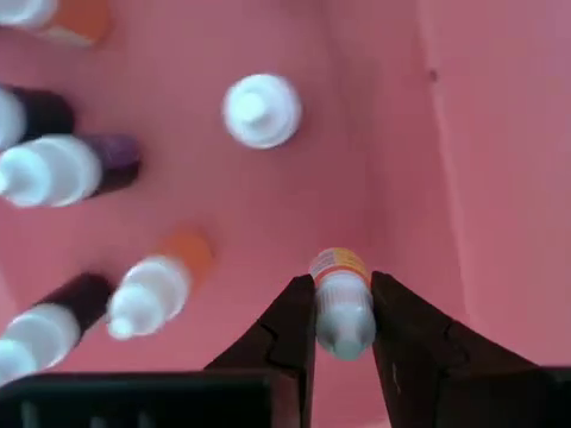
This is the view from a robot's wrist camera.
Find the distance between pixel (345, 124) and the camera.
0.130 meters
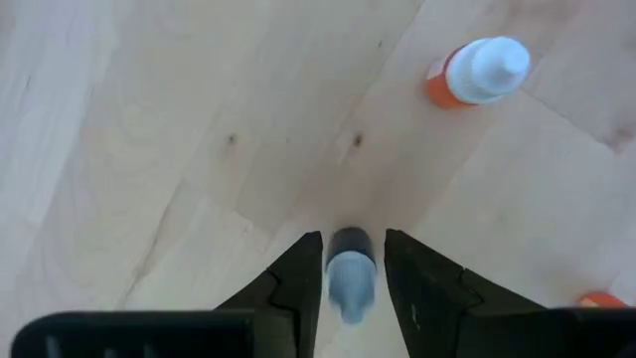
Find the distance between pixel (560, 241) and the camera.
0.129 meters
